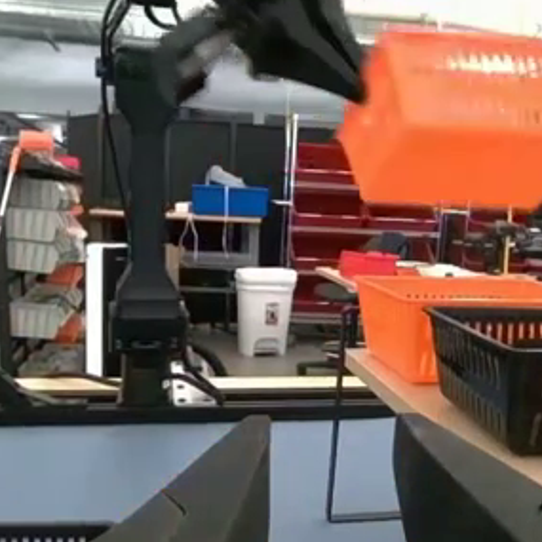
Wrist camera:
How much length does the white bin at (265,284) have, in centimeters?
48.8 cm
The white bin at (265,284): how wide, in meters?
0.306 m
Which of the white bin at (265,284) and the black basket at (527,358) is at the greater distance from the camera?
the white bin
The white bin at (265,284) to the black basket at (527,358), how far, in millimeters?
3394 mm
